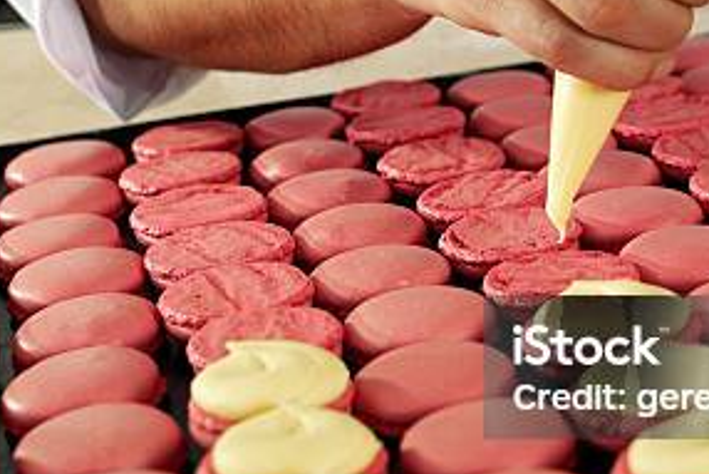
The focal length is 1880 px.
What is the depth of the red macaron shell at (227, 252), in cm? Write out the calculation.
Edge pixels: (144, 265), (292, 237)
Actual size: about 4.5 cm
Size in pixels = sqrt((292 - 144)^2 + (265 - 237)^2) = 151 px
Depth = focal length * actual size / size in pixels = 1880 * 4.5 / 151 = 56.0 cm
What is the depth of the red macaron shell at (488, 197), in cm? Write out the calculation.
Edge pixels: (417, 210), (544, 180)
Actual size: about 4.1 cm
Size in pixels = sqrt((544 - 417)^2 + (210 - 180)^2) = 130 px
Depth = focal length * actual size / size in pixels = 1880 * 4.1 / 130 = 59.3 cm
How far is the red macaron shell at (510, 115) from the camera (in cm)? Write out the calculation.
Edge pixels: (471, 129), (550, 99)
Actual size: about 3.0 cm
Size in pixels = sqrt((550 - 471)^2 + (129 - 99)^2) = 85 px
Depth = focal length * actual size / size in pixels = 1880 * 3.0 / 85 = 66.4 cm
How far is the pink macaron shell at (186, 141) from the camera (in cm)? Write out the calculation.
Edge pixels: (130, 147), (243, 135)
Actual size: about 4.0 cm
Size in pixels = sqrt((243 - 130)^2 + (147 - 135)^2) = 114 px
Depth = focal length * actual size / size in pixels = 1880 * 4.0 / 114 = 66.0 cm
